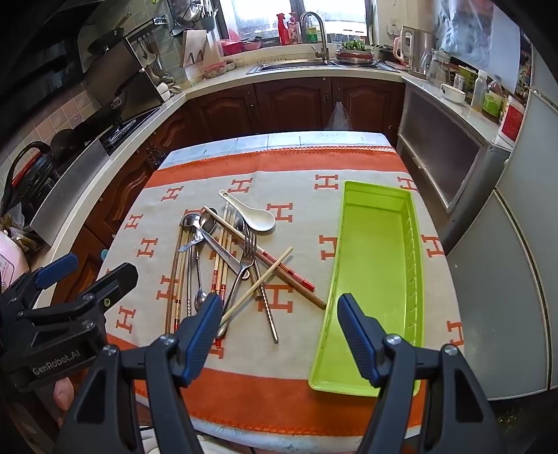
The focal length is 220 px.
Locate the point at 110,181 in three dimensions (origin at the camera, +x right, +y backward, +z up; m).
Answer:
(-0.495, -0.473, 0.144)

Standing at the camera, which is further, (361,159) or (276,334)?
(361,159)

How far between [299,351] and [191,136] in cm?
107.9

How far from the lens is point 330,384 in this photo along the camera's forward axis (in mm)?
186

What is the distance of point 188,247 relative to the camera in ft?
1.022

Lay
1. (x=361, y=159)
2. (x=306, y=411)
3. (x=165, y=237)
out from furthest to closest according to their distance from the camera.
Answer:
(x=361, y=159) > (x=165, y=237) > (x=306, y=411)

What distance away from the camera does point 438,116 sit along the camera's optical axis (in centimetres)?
55.0

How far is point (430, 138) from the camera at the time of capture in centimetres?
64.3

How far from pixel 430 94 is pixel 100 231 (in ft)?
3.901

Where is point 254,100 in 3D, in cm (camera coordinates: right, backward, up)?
(-12.2, -91.4, 62.1)

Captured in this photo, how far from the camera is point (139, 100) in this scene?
2.526 feet

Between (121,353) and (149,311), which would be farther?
(149,311)

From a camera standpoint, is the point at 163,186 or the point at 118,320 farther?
the point at 163,186

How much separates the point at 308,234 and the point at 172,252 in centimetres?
23.9

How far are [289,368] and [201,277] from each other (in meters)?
0.187

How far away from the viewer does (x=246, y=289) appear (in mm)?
286

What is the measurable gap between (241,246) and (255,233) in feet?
0.102

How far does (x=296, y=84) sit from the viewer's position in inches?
33.14

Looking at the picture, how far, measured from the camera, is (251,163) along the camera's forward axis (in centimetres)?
47.7

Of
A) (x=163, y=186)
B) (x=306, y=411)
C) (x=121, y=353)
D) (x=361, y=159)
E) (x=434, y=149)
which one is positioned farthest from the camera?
(x=434, y=149)

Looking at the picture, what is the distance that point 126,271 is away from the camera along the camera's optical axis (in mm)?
114

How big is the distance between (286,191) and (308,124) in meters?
0.777

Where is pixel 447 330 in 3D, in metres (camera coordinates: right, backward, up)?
(0.229, -0.196, -0.135)
